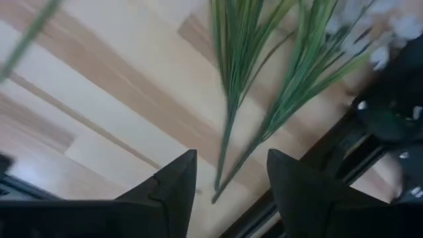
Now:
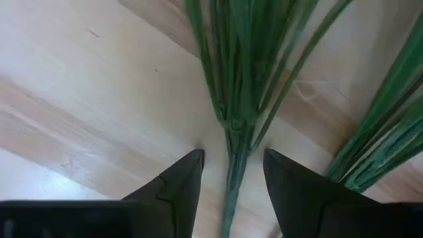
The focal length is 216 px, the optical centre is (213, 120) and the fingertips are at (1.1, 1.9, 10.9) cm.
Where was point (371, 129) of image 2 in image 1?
[280, 95]
